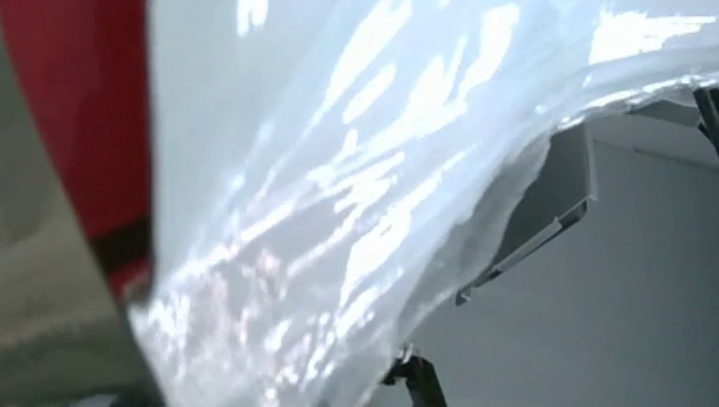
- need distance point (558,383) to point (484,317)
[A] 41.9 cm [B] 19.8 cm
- A
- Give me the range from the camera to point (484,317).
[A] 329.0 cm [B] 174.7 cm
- A
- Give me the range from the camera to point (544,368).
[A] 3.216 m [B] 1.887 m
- A
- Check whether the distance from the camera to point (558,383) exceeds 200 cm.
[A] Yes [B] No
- A
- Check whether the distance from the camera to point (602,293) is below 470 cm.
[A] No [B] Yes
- B
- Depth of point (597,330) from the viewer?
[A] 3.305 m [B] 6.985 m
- A
